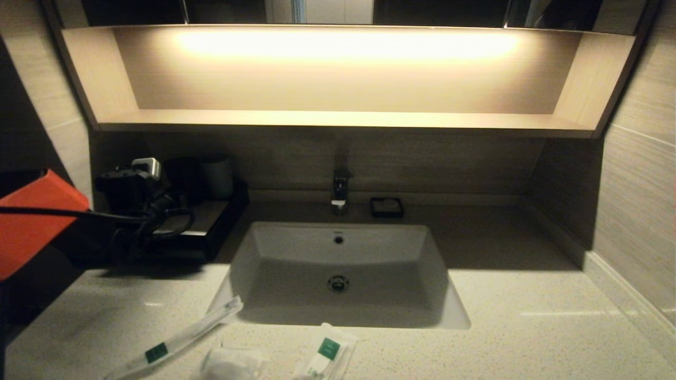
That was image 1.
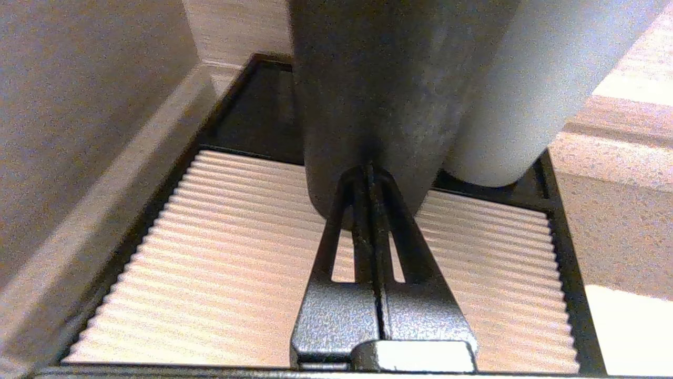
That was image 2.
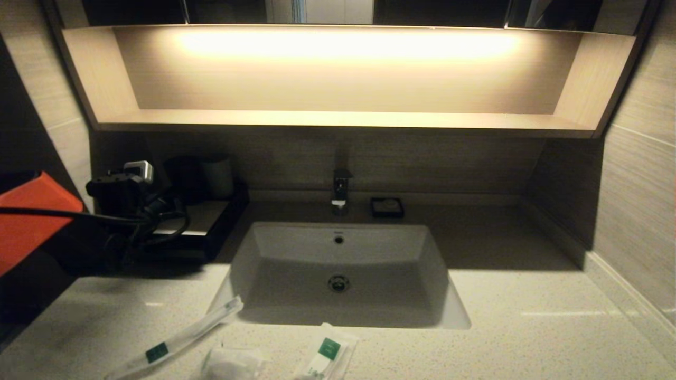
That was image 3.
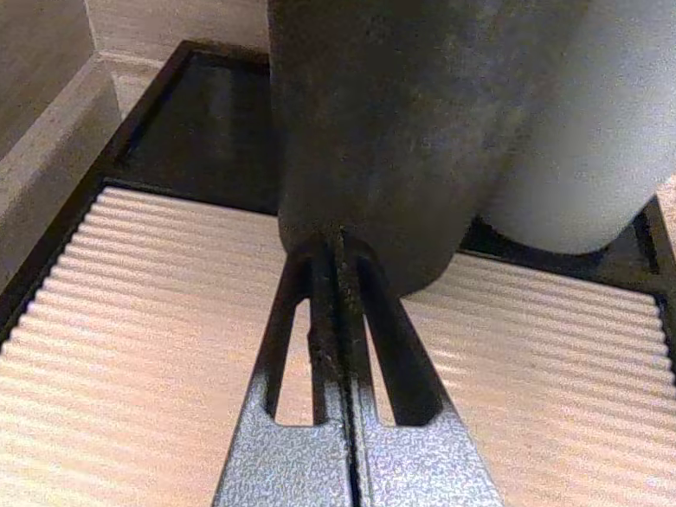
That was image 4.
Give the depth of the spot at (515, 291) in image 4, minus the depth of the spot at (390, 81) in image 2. 9.9cm
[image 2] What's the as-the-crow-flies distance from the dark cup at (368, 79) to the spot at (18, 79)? 17.0cm
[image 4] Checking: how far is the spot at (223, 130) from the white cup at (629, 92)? 14.9cm
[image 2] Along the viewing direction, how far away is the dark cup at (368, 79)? 9.7cm
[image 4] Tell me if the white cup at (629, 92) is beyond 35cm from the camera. nope
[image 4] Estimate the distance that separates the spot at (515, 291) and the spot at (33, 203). 20.5cm
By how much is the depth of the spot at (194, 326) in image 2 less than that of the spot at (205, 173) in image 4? 7.4cm
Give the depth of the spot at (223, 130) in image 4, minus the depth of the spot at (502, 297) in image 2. 8.2cm
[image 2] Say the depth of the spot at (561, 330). 15.0cm
